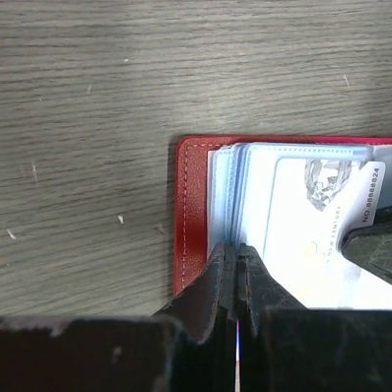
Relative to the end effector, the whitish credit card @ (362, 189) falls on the right.
